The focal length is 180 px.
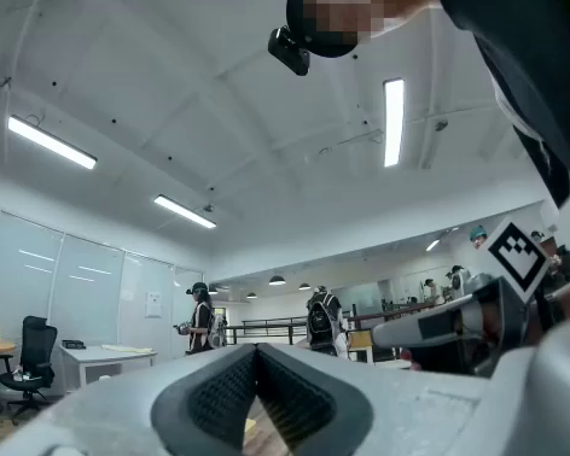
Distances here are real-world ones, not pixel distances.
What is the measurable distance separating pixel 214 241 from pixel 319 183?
2.759 meters

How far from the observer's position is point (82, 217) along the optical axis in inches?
67.55

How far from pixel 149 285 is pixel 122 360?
66.03 inches

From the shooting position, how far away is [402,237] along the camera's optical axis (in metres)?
2.798

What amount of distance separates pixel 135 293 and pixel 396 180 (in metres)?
4.905

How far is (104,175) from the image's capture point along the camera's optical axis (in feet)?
7.185

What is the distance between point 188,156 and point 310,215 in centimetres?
237.3

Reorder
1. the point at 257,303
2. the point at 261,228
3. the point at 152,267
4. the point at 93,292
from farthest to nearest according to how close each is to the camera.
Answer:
the point at 257,303, the point at 261,228, the point at 152,267, the point at 93,292

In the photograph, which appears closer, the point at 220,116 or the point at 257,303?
the point at 220,116

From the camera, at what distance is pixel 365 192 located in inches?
128.95

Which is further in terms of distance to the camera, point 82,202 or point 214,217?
point 214,217

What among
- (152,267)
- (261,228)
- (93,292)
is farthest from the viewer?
(261,228)

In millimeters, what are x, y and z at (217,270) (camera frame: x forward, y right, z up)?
(3868, -1512, -973)

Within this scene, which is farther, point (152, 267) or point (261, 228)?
point (261, 228)

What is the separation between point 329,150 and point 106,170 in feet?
11.491

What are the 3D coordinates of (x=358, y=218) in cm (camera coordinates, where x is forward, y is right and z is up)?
(316.6, 126.3, 16.8)

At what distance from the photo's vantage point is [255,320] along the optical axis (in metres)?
4.215

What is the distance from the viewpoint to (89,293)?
154.7cm

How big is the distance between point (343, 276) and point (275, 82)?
4.406 meters

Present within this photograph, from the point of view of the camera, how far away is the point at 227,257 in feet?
12.821

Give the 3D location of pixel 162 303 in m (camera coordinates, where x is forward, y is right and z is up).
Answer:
(2.624, -2.178, -1.349)

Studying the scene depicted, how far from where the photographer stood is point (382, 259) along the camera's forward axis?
15.626 ft

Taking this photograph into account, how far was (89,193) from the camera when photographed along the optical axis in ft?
6.177
